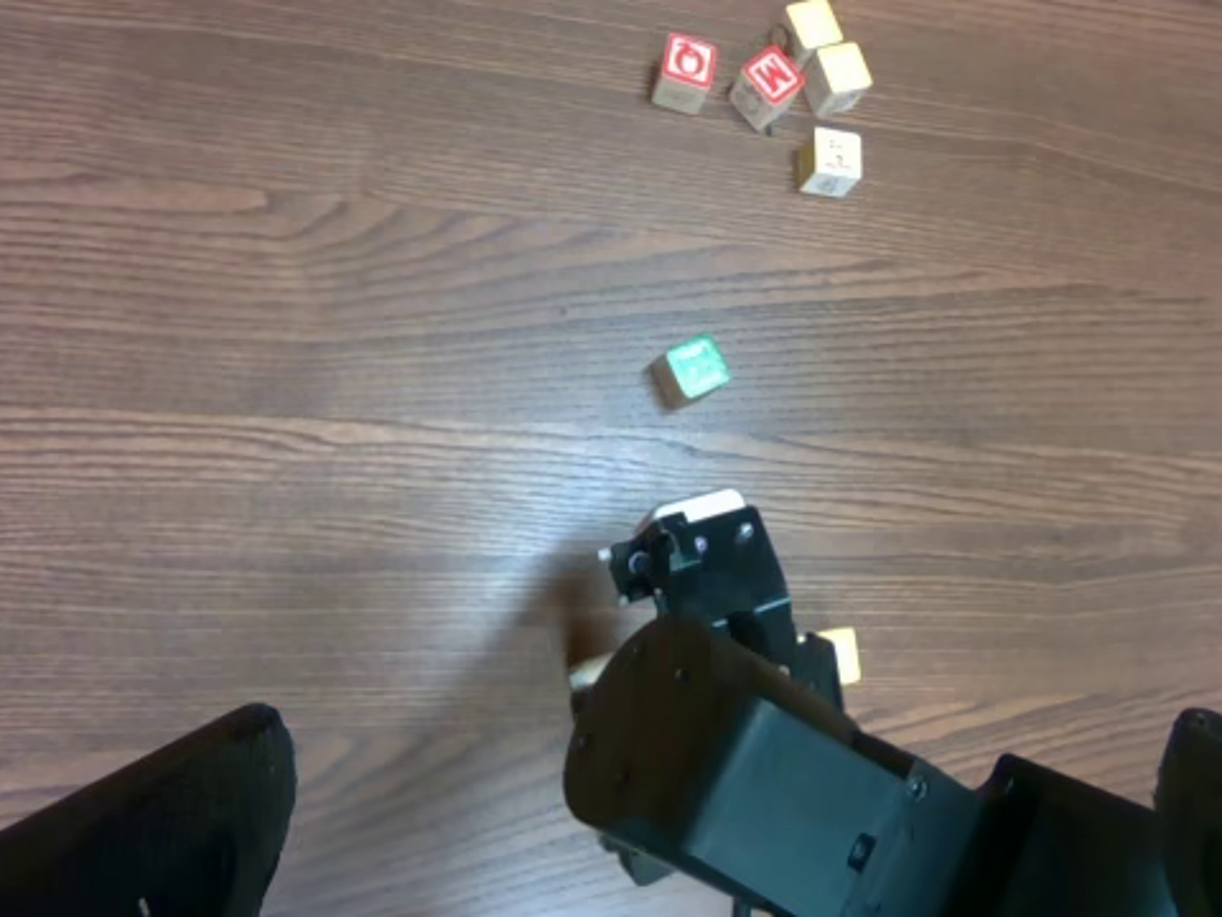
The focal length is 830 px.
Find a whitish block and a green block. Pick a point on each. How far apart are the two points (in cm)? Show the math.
Whitish block: pixel (838, 72), depth ≈ 51.6 cm
Green block: pixel (691, 370), depth ≈ 46.1 cm
Difference in the image plane ≈ 21.3 cm
Depth difference = 51.6 - 46.1 = 5.5 cm
Total distance = √(difference in the image plane² + depth difference²) = √(21.3² + 5.5²) = 22.0 cm
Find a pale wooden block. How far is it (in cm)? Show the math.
Location: (770, 80)
Edge pixels: (742, 112), (792, 61)
Apparent size = √((792 - 742)² + (112 - 61)²) = 71 px
Real size ≈ 4.2 cm
Distance from the camera = focal length × real size / apparent size = 830 × 4.2 / 71 = 49.1 cm
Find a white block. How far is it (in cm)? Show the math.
Location: (831, 154)
Edge pixels: (829, 128), (829, 194)
Apparent size = 194 - 128 = 66 px
Real size ≈ 3.9 cm
Distance from the camera = focal length × real size / apparent size = 830 × 3.9 / 66 = 49.0 cm
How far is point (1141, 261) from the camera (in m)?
0.61
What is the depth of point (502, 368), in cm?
46.0
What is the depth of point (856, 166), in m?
0.51
